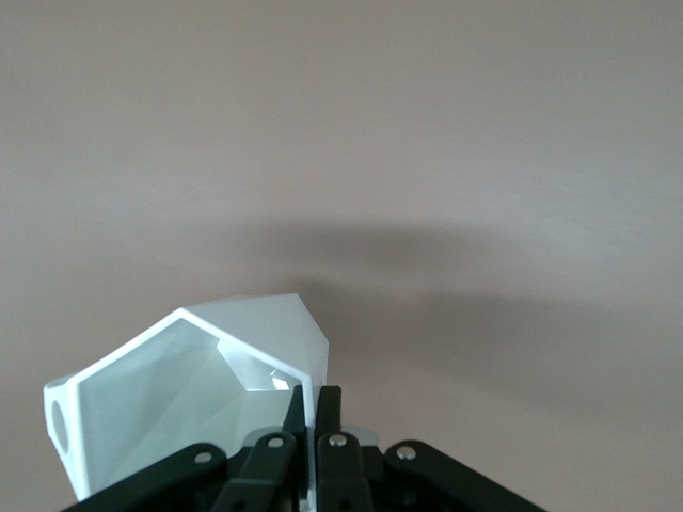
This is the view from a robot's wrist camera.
[request] Check whether the distance from the camera to the cup at (x=181, y=384) is below 0.31 metres. (Y/N)
[reply] Y.
[request] Check whether the distance from the camera to the spot at (x=565, y=46) is below 0.59 metres. (Y/N)
[reply] Y.
[request] Check whether the distance from the camera to the spot at (x=259, y=448) is below 0.067 metres. (Y/N)
[reply] N.
[request] Check whether the distance from the camera to the spot at (x=49, y=177) is below 0.7 metres. (Y/N)
[reply] Y.
[request] Check whether the distance from the camera to the spot at (x=264, y=267) is below 0.19 metres. (Y/N)
[reply] N.
[request] Check whether the distance from the camera to the spot at (x=334, y=433) is below 0.07 metres. (Y/N)
[reply] N.
[request] How far does the camera sit from the spot at (x=307, y=427)?
[reply] Approx. 0.131 metres.
